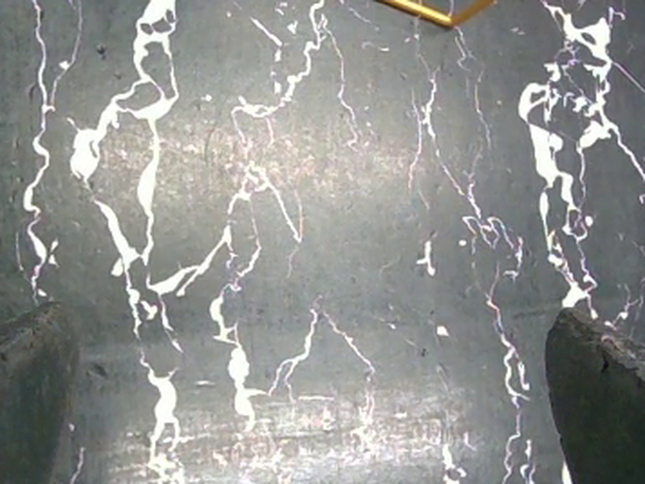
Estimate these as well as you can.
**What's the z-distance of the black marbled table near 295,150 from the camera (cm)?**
About 35.3 cm.

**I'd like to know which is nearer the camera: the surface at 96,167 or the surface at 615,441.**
The surface at 615,441.

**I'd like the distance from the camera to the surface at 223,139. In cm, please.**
About 34.4 cm.

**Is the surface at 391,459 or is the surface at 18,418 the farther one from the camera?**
The surface at 391,459.

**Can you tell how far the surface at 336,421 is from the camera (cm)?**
About 35.2 cm.

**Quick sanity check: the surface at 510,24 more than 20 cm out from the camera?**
Yes.

